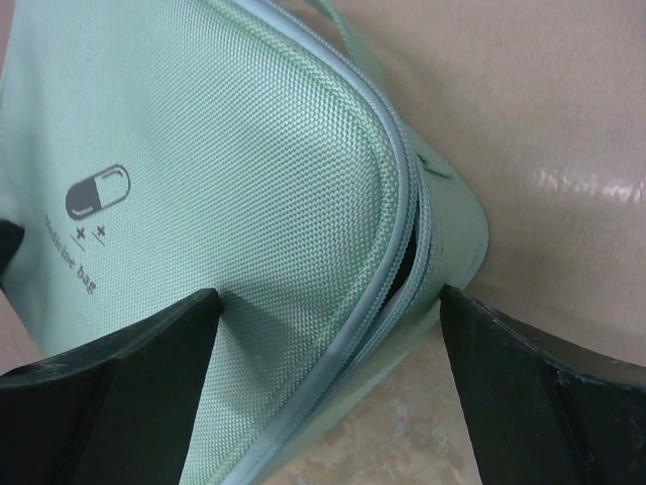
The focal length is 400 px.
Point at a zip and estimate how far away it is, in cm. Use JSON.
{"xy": [406, 203], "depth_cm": 11.0}
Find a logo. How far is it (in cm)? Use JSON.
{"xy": [98, 190], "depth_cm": 17.9}
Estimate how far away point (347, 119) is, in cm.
11.4
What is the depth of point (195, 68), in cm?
14.4
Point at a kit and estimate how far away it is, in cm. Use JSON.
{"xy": [232, 182], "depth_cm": 13.8}
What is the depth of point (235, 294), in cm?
13.9
